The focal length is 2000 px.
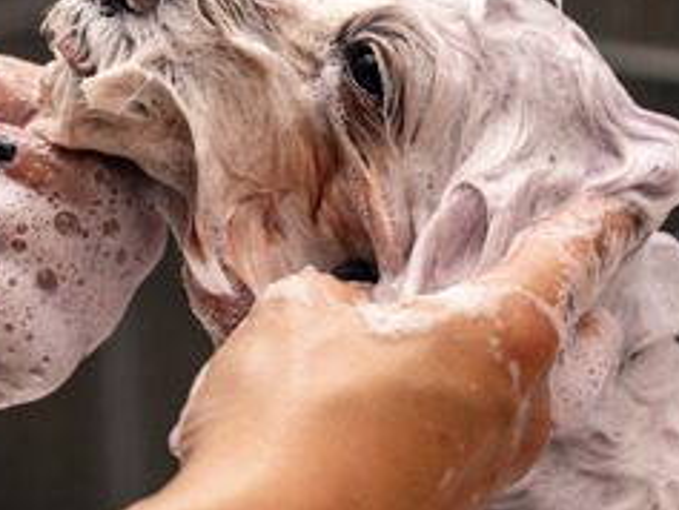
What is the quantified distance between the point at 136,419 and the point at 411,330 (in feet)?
4.15

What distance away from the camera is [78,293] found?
69cm

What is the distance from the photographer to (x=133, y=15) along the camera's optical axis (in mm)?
626

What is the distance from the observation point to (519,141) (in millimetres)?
638

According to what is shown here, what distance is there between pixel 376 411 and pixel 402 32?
0.19 m

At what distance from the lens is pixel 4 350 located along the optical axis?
70cm

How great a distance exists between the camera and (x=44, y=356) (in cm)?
70

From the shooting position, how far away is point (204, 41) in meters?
0.62

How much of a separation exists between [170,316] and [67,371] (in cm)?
97

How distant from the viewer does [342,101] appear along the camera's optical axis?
0.64 metres

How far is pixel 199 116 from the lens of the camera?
62cm

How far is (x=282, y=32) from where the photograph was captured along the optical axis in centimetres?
63

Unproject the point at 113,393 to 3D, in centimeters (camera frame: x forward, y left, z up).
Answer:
(175, 20, -12)

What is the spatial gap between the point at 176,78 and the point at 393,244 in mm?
86

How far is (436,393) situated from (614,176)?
0.53ft

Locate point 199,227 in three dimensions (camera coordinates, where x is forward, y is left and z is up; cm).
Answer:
(64, 4, 1)

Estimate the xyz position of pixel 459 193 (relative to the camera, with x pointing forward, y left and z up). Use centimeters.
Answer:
(63, -4, 2)

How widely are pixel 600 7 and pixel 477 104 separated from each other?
751 millimetres
